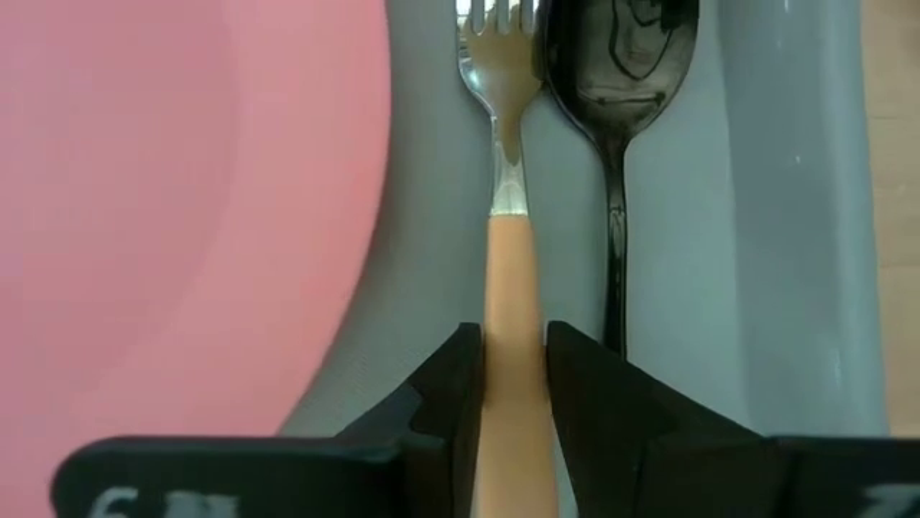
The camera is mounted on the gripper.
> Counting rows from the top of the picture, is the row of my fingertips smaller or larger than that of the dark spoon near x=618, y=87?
larger
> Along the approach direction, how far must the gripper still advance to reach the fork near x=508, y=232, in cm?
0.7 cm
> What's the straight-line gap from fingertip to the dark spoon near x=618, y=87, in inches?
2.7 in
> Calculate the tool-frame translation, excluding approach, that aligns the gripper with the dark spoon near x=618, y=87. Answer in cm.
2.8 cm to the right, then 5.7 cm up
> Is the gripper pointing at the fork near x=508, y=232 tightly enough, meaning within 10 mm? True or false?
false
